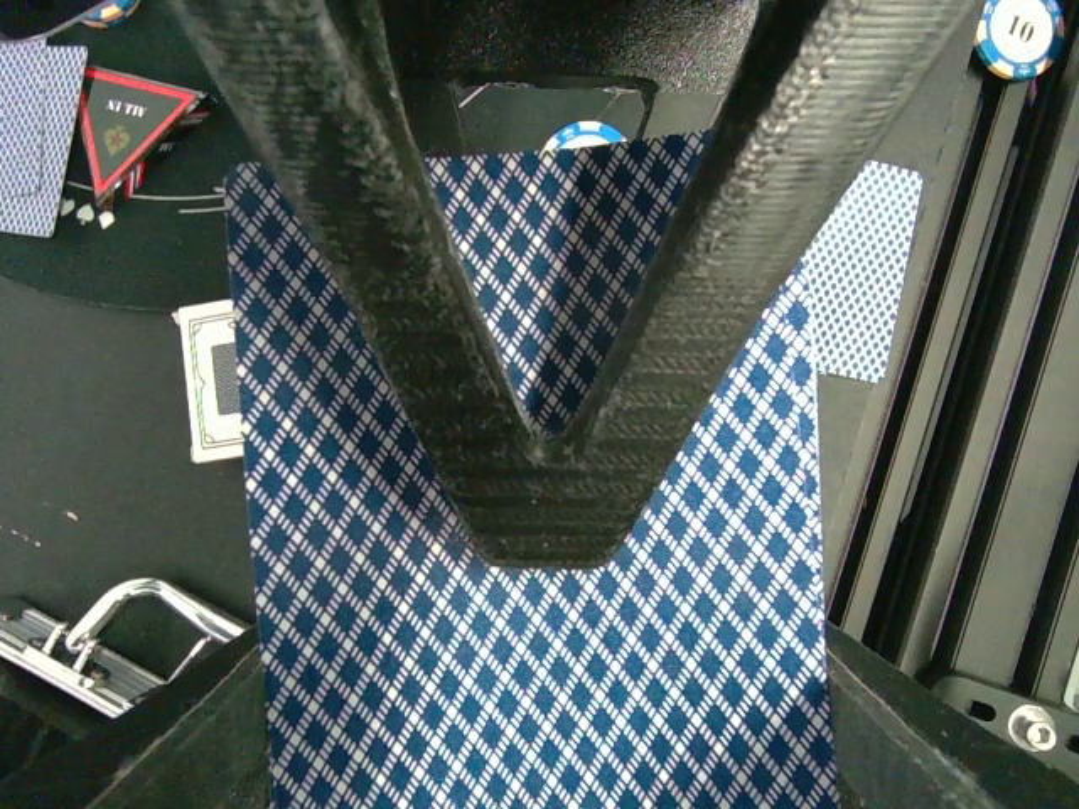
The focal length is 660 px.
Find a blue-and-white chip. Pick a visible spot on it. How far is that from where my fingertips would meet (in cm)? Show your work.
Where the fingertips would meet: at (545, 638), depth ≈ 9.6 cm
Blue-and-white chip: at (575, 133), depth ≈ 27.1 cm
Forward = object depth - fingertip depth = 27.1 - 9.6 = 17.5 cm
Right of the fingertips ≈ 1.3 cm
Down from the fingertips ≈ -14.6 cm
Distance = √(forward² + right² + down²) = √(17.5² + 1.3² + (-14.6)²) = 22.8 cm
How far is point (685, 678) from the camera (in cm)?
7.0
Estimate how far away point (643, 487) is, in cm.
6.6
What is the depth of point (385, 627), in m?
0.070
